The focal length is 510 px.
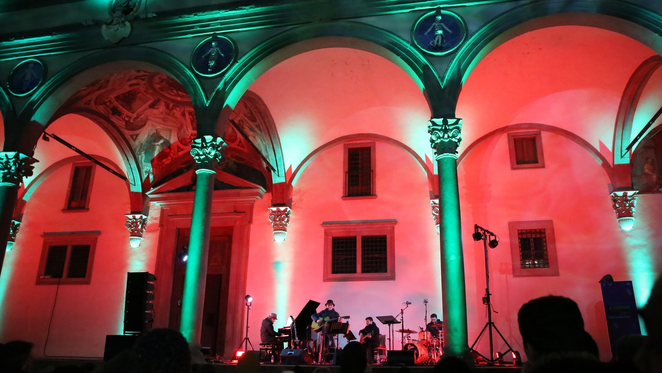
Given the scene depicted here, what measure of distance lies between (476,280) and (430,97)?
19.4ft

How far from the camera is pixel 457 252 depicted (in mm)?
7988

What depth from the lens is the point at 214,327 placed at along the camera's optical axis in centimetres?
1399

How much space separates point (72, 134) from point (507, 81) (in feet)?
39.2

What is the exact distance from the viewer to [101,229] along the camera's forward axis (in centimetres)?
1569

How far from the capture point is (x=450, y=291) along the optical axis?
7.82 meters

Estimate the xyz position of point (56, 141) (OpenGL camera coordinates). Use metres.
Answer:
(-8.38, 1.36, -15.49)

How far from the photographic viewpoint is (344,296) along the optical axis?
13.5 m

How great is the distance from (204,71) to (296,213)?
18.4ft

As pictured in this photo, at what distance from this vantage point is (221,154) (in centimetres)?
962

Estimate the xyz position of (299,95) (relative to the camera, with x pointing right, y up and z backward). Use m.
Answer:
(-0.79, 2.26, -12.58)

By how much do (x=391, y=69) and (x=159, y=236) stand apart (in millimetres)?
8508

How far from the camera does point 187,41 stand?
1035 centimetres

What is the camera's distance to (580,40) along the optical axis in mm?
10305

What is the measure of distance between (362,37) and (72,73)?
614 cm

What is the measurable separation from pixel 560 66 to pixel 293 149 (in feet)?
23.3

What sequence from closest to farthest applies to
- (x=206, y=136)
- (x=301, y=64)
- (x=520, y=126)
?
(x=206, y=136) → (x=301, y=64) → (x=520, y=126)

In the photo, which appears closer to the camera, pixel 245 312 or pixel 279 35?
pixel 279 35

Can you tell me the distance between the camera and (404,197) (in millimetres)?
13945

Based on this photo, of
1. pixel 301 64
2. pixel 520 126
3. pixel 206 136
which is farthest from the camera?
pixel 520 126

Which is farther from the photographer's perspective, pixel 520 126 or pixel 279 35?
pixel 520 126

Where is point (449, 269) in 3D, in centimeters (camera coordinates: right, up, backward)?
(185, -128, -790)

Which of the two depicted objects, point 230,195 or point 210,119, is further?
point 230,195
